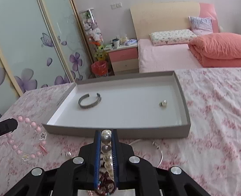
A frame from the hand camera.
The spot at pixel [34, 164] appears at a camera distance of 23 cm.
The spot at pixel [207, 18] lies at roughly 156 cm from the camera.
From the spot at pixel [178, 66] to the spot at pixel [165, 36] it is 76 cm.
